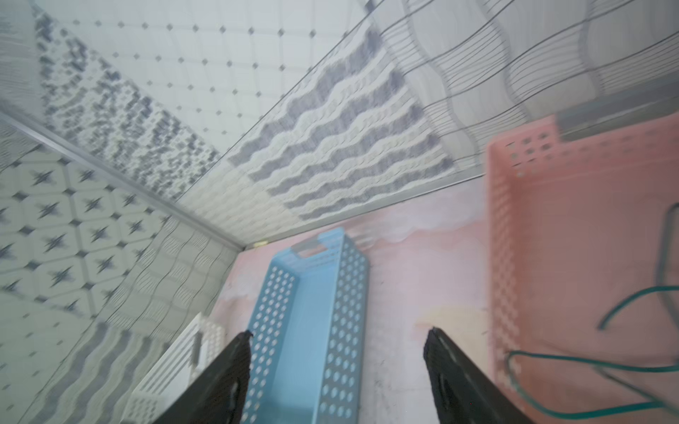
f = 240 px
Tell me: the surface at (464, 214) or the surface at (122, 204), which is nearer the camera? the surface at (464, 214)
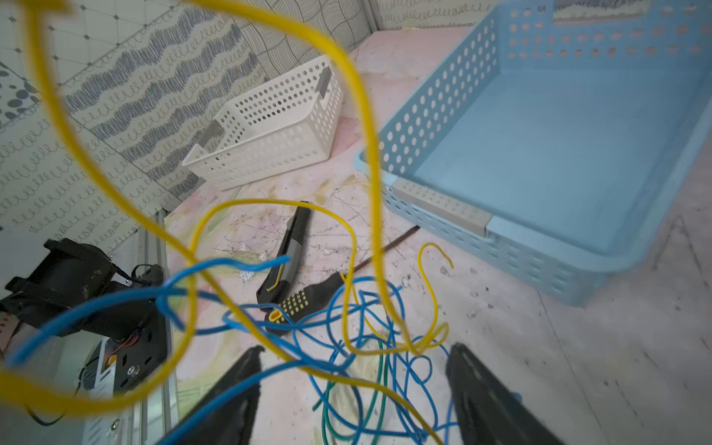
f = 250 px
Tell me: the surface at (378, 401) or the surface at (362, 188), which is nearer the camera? the surface at (378, 401)
